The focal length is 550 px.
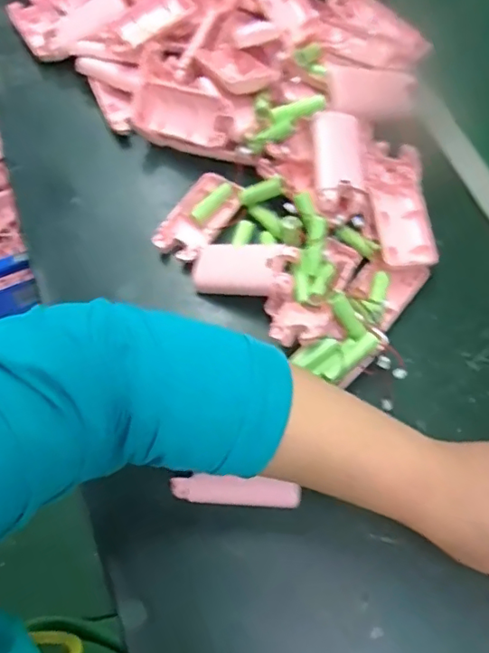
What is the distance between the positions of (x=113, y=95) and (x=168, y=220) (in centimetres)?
17.7

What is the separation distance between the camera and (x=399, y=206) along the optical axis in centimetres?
48.9

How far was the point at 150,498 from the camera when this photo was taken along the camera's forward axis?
40.0 centimetres

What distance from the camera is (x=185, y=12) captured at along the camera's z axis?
1.919 ft

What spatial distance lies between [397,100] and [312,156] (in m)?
0.099

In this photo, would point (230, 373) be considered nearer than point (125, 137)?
Yes

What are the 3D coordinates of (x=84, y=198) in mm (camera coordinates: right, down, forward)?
(-154, -122, 555)

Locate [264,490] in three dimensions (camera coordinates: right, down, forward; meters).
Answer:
(0.015, 0.123, 0.405)

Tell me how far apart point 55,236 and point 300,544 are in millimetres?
350

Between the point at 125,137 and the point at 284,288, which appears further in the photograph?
the point at 125,137

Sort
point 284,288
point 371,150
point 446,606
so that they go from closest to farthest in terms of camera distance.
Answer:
1. point 446,606
2. point 284,288
3. point 371,150

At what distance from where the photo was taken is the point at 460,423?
0.422m

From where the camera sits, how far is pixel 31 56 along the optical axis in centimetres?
64.7

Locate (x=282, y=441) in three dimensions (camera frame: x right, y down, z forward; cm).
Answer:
(2.2, 6.8, 31.8)

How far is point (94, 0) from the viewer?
0.623 meters

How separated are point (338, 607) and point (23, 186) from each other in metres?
0.467

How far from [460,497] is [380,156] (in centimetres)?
32.0

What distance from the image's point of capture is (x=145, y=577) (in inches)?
14.97

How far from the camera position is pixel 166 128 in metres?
0.553

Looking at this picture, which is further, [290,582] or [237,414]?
[290,582]

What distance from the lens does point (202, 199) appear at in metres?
0.526

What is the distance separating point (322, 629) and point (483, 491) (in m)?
0.149

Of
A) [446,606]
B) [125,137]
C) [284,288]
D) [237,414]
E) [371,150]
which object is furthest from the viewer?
[125,137]
